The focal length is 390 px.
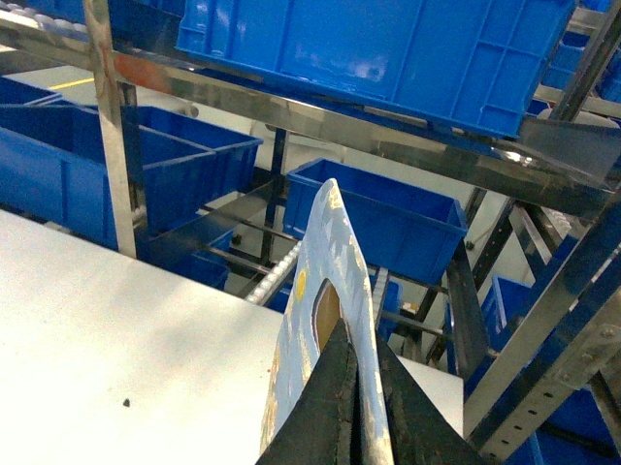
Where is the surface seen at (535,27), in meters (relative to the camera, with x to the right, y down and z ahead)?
(0.212, -0.208, 0.375)

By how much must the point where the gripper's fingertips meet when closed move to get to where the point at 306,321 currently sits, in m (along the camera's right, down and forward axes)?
(-0.013, 0.006, 0.039)

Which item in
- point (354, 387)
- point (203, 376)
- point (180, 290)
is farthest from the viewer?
point (180, 290)

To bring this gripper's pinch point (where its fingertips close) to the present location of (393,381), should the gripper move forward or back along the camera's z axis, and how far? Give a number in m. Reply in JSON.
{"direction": "back", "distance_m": 0.025}

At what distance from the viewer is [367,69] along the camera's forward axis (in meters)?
0.418

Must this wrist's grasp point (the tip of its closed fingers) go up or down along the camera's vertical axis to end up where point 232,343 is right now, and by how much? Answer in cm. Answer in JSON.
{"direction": "down", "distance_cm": 13.3}

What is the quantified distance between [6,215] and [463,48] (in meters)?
0.834

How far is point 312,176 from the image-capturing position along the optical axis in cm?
113.2

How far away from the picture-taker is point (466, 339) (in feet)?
2.525

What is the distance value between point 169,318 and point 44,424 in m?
0.201

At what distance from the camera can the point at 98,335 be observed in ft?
1.828

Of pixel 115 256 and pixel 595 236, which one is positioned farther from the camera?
pixel 115 256

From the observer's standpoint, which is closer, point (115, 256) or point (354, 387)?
point (354, 387)

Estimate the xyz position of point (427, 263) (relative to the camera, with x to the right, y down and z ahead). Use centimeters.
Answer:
(27.6, 5.7, 97.3)

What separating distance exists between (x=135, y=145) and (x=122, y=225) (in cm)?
15.2

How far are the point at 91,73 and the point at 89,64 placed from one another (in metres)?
0.011

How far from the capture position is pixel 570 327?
52.4cm

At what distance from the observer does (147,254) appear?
28.18 inches

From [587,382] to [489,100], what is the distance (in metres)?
0.429

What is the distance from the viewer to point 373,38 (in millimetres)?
406

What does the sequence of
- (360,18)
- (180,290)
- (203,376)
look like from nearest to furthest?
(360,18), (203,376), (180,290)

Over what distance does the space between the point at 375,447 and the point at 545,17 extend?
447mm

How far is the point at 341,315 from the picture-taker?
102 millimetres

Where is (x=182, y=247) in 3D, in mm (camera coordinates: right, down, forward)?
(-294, 16, 846)

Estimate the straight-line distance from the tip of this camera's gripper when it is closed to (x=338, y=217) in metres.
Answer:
0.033

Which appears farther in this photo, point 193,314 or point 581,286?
point 193,314

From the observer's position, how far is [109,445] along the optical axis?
439 millimetres
